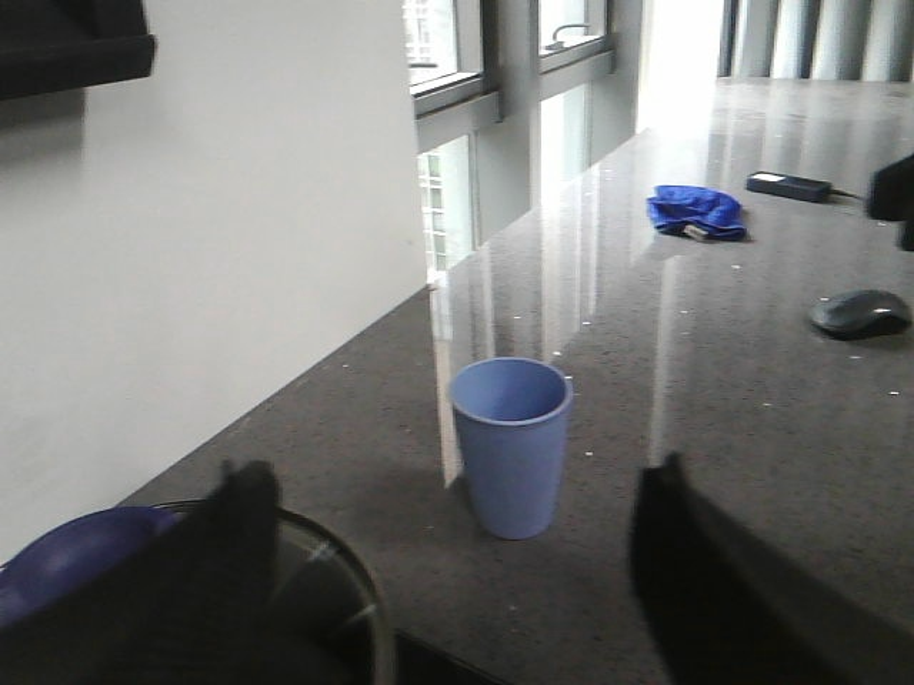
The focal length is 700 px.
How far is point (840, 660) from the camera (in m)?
0.06
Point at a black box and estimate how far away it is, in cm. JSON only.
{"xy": [789, 184], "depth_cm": 113.5}
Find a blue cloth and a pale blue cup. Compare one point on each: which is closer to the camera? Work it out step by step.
Blue cloth: pixel (696, 213), depth ≈ 101.2 cm
Pale blue cup: pixel (510, 444), depth ≈ 43.1 cm
Depths: 43.1 < 101.2
Closer: pale blue cup
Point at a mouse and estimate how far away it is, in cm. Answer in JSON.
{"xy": [860, 313], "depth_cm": 71.1}
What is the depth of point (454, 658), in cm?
39.8
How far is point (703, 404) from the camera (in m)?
0.62
